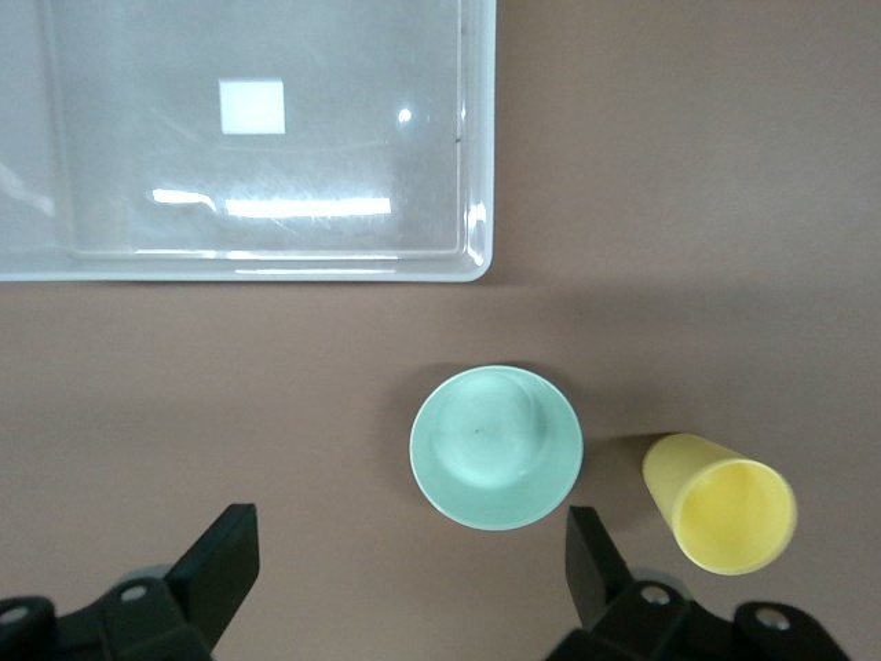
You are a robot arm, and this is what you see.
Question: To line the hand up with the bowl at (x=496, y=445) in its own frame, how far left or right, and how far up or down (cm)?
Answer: Right 5 centimetres, down 4 centimetres.

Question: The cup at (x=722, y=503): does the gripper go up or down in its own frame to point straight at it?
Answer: Down.

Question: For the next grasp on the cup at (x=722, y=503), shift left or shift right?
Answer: Right.

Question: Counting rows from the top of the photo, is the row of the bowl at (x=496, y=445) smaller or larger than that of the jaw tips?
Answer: Smaller.

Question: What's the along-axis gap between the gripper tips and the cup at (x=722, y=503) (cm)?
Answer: 21 centimetres.

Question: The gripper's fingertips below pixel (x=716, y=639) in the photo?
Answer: No.

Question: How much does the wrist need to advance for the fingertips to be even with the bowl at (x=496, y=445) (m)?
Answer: 0.25 metres.

